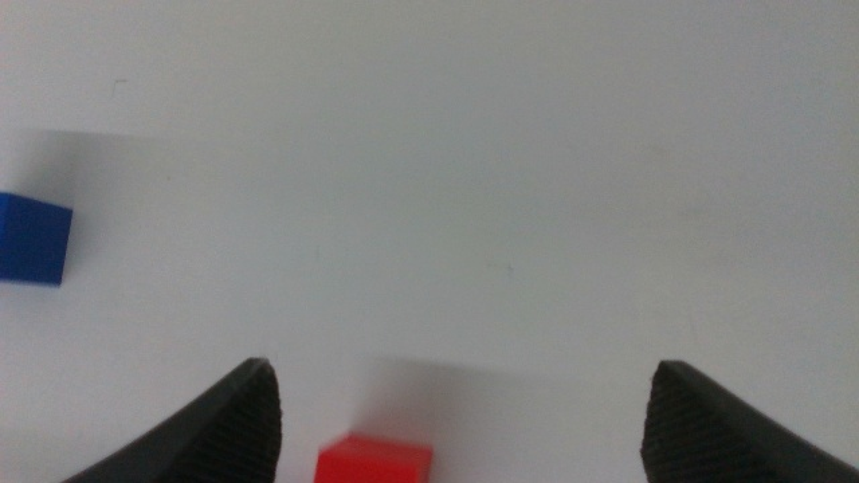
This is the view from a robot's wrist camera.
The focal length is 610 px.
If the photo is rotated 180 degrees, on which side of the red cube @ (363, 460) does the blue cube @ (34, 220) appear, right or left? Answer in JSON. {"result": "right"}
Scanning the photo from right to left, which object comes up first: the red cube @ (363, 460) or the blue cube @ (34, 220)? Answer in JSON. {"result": "the red cube"}
